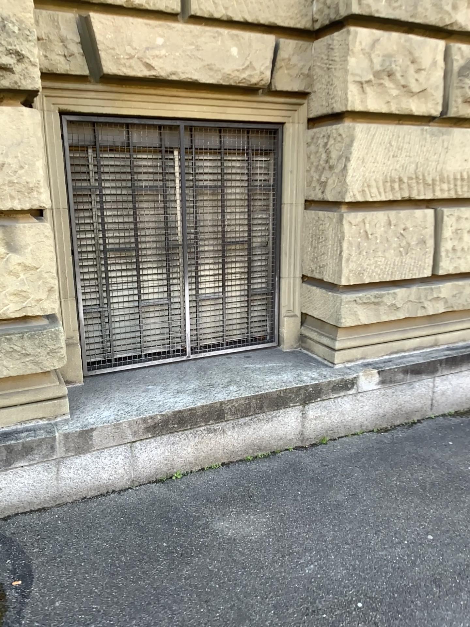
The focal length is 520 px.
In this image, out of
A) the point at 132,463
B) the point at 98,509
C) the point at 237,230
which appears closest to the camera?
the point at 98,509

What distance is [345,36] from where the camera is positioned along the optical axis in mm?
3006

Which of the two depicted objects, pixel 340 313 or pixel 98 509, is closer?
pixel 98 509

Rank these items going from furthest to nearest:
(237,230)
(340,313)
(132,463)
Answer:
1. (237,230)
2. (340,313)
3. (132,463)

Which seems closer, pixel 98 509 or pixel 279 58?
pixel 98 509

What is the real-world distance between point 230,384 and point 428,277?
1528 millimetres

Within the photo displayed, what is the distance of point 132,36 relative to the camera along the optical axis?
268cm

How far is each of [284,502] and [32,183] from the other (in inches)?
78.0

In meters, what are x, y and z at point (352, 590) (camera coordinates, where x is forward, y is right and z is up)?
(2.08, 0.48, -1.14)

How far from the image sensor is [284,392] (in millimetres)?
3066

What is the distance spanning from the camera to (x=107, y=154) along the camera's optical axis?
3016 mm

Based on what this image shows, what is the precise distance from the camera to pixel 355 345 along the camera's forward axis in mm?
3420

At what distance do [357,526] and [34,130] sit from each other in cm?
238

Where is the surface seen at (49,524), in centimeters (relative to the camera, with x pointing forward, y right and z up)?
(244, -87, -103)

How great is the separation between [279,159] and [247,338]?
4.15 feet

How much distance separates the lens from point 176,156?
3215 mm

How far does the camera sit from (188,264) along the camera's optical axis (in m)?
3.44

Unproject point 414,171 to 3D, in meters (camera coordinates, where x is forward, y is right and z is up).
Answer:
(3.23, 1.12, 0.84)

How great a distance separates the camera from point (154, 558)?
223cm

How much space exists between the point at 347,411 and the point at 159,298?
142 centimetres

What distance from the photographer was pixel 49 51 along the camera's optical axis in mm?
2531

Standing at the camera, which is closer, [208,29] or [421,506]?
[421,506]

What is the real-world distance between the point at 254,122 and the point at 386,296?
1403mm
